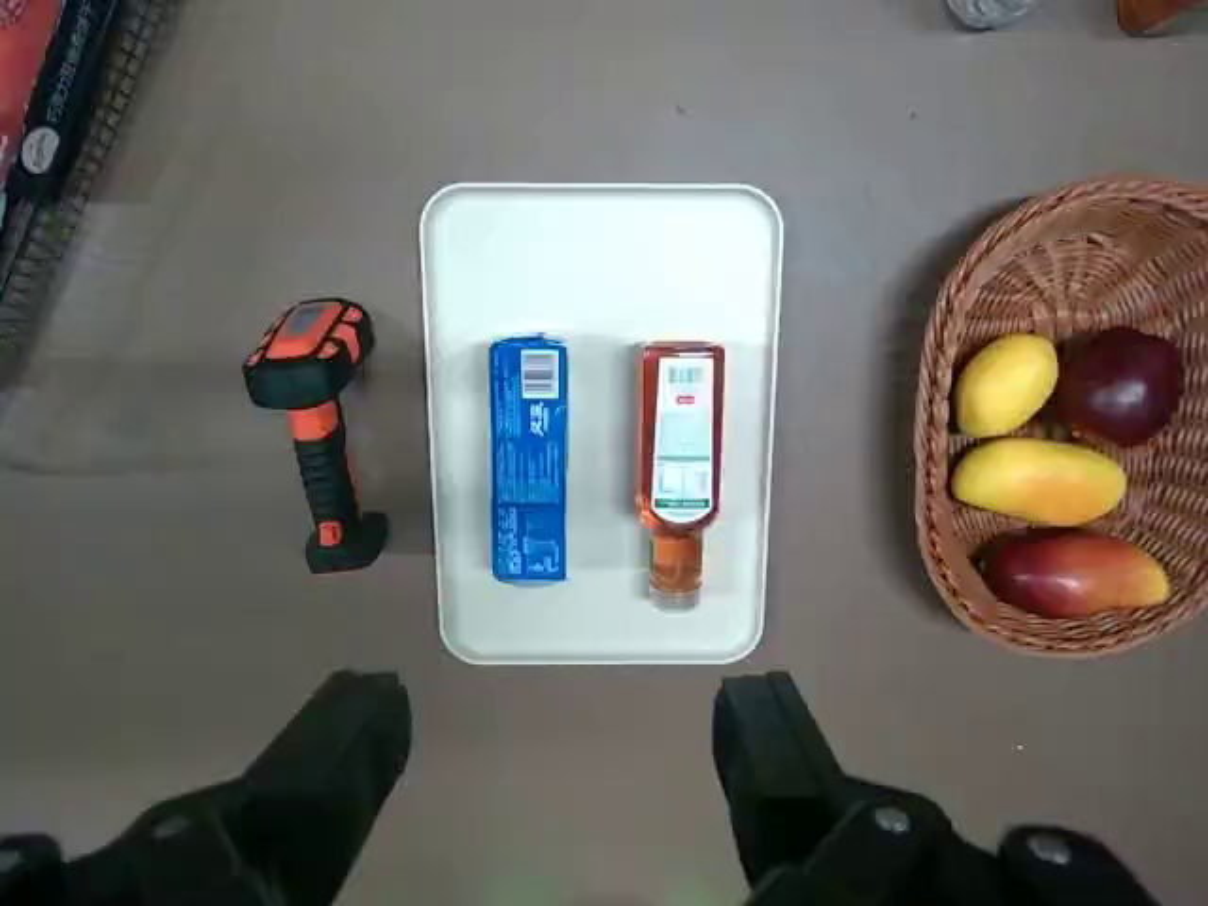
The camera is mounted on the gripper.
Q: Estimate the true distance between the round wicker basket at [944, 395] and the barcode scanner at [316, 423]. Report lengths in m.
A: 0.431
Q: Estimate the true distance between the white tray at [601, 229] and the Oriental Leaf beverage at [682, 455]. Report lengths in m.
A: 0.178
Q: Give me the width of the blue Oreo cookie at [531, 459], please. Report lengths in m.
A: 0.052
